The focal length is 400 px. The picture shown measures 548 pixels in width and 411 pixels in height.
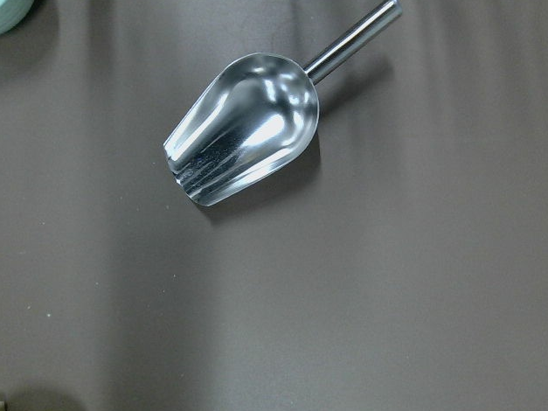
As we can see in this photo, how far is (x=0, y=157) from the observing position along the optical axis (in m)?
0.377

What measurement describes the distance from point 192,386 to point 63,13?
369mm

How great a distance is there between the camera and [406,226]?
360mm

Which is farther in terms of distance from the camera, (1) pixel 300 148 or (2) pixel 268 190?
(2) pixel 268 190

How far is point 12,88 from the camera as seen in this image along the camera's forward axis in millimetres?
383

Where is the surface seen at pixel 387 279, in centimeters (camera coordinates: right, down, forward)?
(10.0, 6.5, 35.6)

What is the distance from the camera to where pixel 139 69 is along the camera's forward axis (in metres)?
0.381

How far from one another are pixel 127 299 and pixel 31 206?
0.124 meters

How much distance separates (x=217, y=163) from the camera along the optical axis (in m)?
0.350

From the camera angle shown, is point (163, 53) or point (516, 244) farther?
point (163, 53)

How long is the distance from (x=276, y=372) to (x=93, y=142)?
0.871 feet

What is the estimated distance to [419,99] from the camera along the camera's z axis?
0.370 meters

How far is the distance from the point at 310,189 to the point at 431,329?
16.1cm

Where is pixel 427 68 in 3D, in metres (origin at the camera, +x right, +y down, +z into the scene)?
(0.142, -0.127, 0.372)

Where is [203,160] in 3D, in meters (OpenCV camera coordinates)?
(-0.062, -0.039, 0.352)

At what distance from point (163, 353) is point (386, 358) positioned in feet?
0.641

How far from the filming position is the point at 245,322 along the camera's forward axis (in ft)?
1.171

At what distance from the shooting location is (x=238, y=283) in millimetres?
360

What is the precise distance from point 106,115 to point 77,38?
82 millimetres

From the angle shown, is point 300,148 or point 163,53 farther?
point 163,53

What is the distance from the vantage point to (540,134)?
363 millimetres
